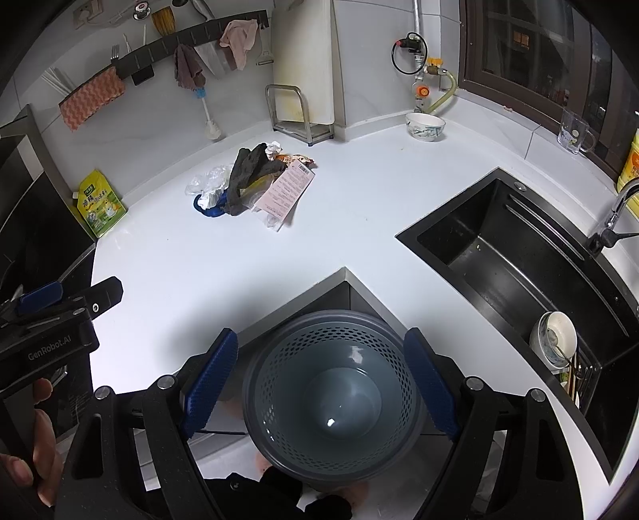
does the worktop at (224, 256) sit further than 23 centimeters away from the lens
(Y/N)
Y
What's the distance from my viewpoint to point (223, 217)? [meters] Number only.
0.441
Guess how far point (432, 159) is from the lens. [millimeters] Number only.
501
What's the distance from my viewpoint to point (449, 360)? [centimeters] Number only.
8.4
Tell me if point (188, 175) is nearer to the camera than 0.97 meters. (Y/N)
Y
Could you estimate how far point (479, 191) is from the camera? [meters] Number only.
0.425
